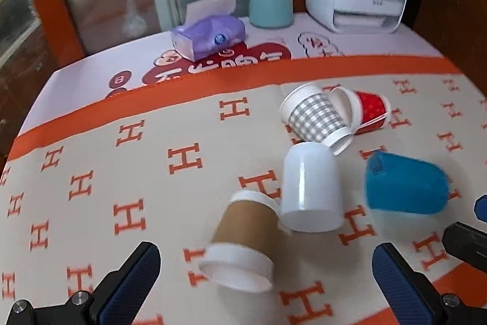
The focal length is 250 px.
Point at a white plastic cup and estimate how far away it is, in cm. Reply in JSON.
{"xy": [312, 193], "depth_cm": 24.4}
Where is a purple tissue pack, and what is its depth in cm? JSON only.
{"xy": [209, 37], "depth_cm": 45.3}
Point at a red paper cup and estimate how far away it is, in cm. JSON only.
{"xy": [371, 111], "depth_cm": 31.7}
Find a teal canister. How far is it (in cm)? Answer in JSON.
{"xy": [271, 0], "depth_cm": 48.9}
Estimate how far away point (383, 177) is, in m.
0.254
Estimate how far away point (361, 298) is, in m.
0.235
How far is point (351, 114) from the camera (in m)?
0.311
